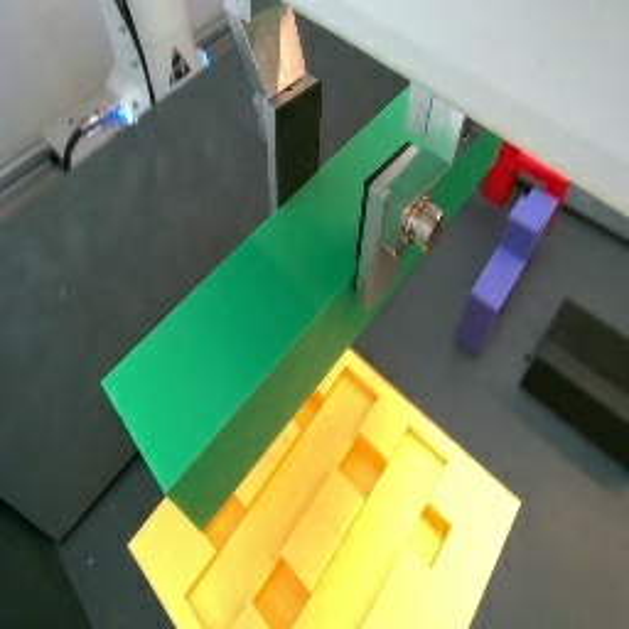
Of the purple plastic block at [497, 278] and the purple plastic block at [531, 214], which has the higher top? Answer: The purple plastic block at [531, 214].
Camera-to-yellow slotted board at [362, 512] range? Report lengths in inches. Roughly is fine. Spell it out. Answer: Thirteen inches.
